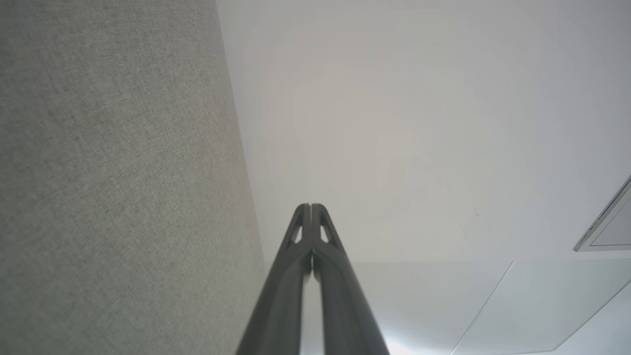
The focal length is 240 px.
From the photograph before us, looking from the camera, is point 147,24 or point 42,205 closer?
point 42,205

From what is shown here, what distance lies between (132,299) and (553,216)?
810 millimetres

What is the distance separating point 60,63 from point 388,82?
0.43 metres

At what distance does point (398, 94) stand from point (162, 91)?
0.38m

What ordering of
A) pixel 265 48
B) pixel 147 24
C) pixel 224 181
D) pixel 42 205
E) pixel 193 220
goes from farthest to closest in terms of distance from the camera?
pixel 265 48 > pixel 224 181 > pixel 193 220 > pixel 147 24 > pixel 42 205

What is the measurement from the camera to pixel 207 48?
0.29 meters

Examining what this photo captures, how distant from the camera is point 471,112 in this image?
1.488 feet

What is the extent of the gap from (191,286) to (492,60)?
22.35 inches

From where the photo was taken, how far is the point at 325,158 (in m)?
0.54

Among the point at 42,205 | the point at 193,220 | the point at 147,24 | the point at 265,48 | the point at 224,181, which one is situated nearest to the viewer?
the point at 42,205

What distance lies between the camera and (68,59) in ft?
0.42

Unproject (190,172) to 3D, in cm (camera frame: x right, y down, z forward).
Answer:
(-12.8, 0.2, 24.9)

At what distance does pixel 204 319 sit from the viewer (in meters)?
0.27

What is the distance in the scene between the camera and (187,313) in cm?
23.7

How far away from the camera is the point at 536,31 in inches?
15.63

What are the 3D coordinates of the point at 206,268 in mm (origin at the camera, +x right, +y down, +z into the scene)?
(-122, 112, 273)

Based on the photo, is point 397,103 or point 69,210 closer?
point 69,210

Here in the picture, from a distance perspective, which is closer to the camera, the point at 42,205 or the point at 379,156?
the point at 42,205

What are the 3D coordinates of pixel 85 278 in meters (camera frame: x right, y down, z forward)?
(-0.140, 0.066, 0.142)

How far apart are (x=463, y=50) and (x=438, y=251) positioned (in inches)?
19.14

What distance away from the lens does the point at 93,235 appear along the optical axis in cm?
14.7

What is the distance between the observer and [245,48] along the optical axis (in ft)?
1.51

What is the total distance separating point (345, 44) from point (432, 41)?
14.8 centimetres
